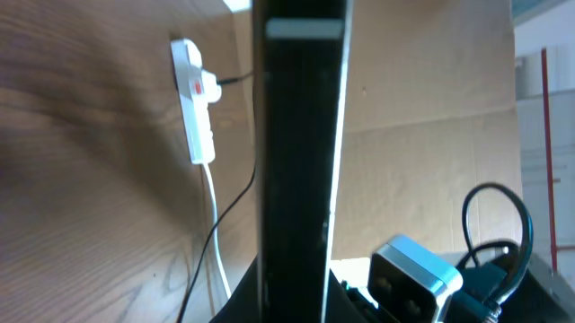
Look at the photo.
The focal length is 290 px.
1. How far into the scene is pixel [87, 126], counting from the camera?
Pixel [87, 126] is at a depth of 0.288 meters.
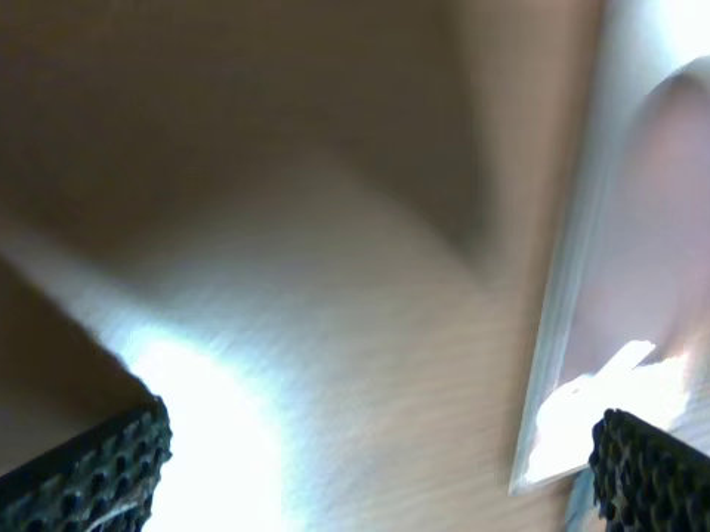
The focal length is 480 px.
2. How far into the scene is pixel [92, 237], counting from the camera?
Pixel [92, 237] is at a depth of 0.082 meters.
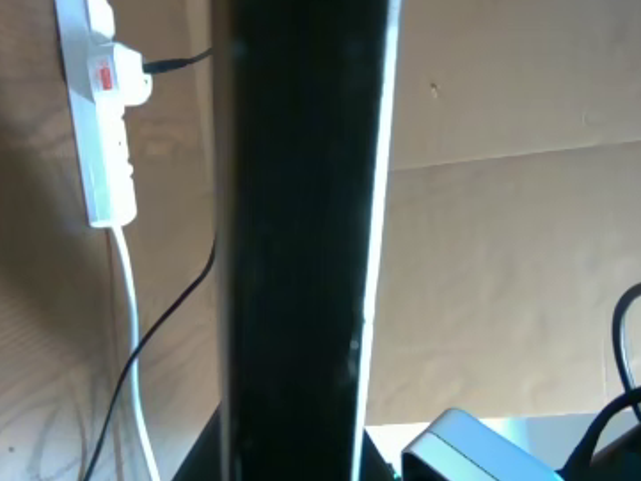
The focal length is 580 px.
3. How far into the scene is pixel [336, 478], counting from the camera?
Pixel [336, 478] is at a depth of 0.058 meters.
